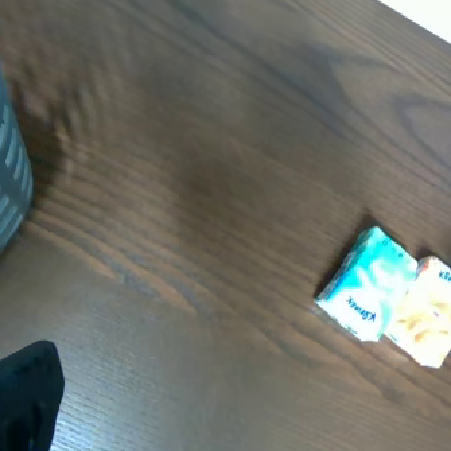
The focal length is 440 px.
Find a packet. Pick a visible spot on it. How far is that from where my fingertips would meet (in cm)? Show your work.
Where the fingertips would meet: at (264, 367), depth ≈ 9.5 cm
Packet: at (362, 294), depth ≈ 32.9 cm
Ahead = object depth - fingertip depth = 32.9 - 9.5 = 23.4 cm
Right of the fingertips ≈ 7.2 cm
Down from the fingertips ≈ 2.7 cm
Distance = sqrt(ahead^2 + right^2 + down^2) = sqrt(23.4^2 + 7.2^2 + 2.7^2) = 24.6 cm
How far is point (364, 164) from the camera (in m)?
0.392
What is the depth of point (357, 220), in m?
0.378
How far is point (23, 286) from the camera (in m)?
0.300
